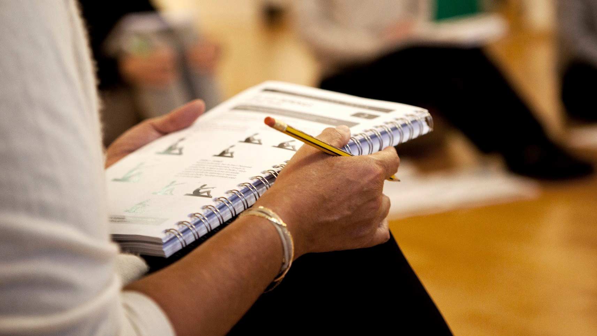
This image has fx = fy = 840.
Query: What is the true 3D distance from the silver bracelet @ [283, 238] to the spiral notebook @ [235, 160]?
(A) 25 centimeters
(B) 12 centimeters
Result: (B)
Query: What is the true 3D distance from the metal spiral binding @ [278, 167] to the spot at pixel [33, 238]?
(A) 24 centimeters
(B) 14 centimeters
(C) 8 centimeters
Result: (A)
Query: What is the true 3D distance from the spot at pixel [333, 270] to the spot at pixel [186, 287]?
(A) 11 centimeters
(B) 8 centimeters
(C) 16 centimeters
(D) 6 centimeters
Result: (C)
